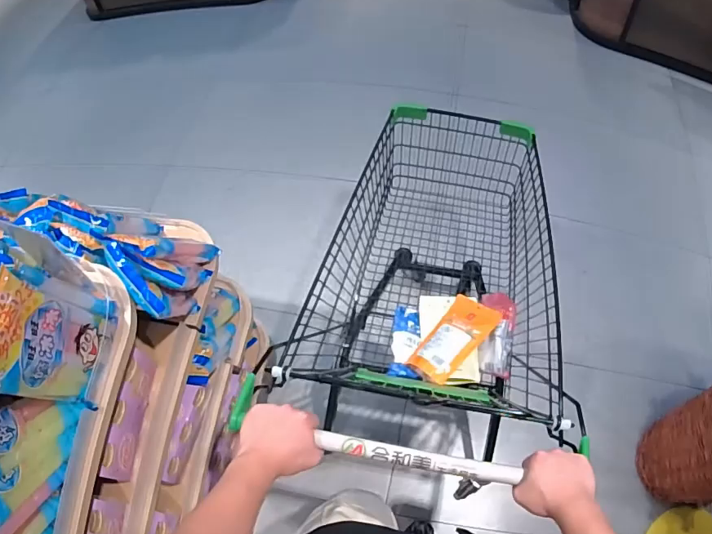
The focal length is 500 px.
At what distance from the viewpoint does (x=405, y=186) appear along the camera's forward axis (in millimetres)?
1323

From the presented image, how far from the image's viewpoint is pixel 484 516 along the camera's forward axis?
1482 millimetres

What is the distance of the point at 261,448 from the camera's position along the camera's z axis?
24.04 inches

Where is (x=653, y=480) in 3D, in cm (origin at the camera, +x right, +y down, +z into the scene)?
(101.8, 68.6, 135.8)

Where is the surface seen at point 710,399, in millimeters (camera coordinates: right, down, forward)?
(951, 317, 1056)

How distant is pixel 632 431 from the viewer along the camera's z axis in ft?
4.984

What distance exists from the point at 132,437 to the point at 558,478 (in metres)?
0.752

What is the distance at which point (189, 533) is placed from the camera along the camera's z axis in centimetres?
44.3

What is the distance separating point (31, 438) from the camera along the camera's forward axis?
0.583 metres

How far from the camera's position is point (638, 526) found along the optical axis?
135.9 centimetres

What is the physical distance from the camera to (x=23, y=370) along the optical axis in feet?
1.781

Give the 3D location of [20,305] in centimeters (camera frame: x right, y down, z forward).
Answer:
(-42.7, 3.3, 53.3)

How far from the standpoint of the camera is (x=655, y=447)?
54.00 inches
